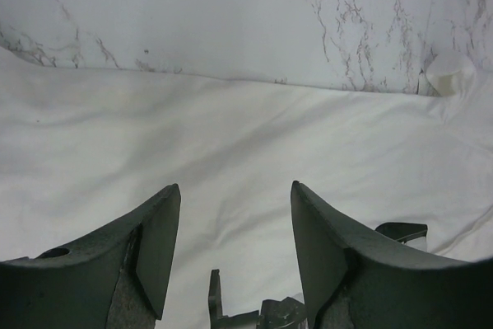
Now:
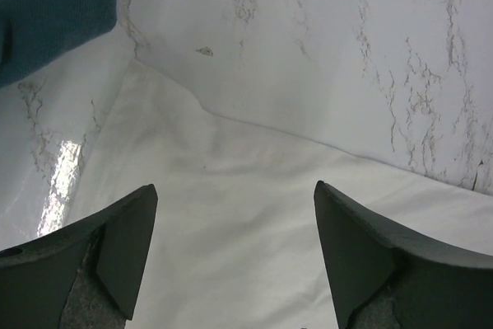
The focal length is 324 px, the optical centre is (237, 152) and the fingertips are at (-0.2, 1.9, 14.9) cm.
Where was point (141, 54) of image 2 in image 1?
out of view
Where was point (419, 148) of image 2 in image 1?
[354, 57]
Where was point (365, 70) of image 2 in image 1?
out of view
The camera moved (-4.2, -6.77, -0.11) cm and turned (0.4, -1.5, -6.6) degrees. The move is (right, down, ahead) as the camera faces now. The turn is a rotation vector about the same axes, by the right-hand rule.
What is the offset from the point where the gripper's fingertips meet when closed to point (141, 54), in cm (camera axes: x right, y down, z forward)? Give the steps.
In image 1: out of view, so can't triangulate
Depth by eye ≈ 21.0 cm
Right of the camera = (x - centre x) × depth / focal length = (141 - 237) × 21.0 / 324 = -6.2 cm
Down from the camera = (y - centre y) × depth / focal length = (54 - 152) × 21.0 / 324 = -6.4 cm
Offset = (right, down, depth) - fingertips = (-6.2, -6.4, 21.0) - (-0.2, 1.9, 14.9) = (-6.0, -8.3, 6.1) cm
Between the fingers? no
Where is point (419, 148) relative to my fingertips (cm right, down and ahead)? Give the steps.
In image 1: (354, 57)
Lens distortion: small
Without the rotation = (354, 57) rotated by (-0.4, 1.5, 6.6) degrees = (374, 73)
Disparity in y = 73 - 148 = -75 px
Pixels from centre = 73 - 152 = -79 px
Depth = (focal length × move down - pixels from centre × move ahead) / disparity = (324 × (-6.77) - (-79) × (-0.11)) / (-75) = (-2193.48 - 8.69) / (-75) = -2202.17 / (-75) = 29.4 cm
Right of the camera = (x - centre x) × depth / focal length = (419 - 237) × 29.4 / 324 = 16.5 cm
Down from the camera = (y - centre y) × depth / focal length = (148 - 152) × 29.4 / 324 = -0.4 cm
Offset = (right, down, depth) - fingertips = (16.5, -0.4, 29.4) - (-0.2, 1.9, 14.9) = (16.7, -2.3, 14.5) cm
Between the fingers? no
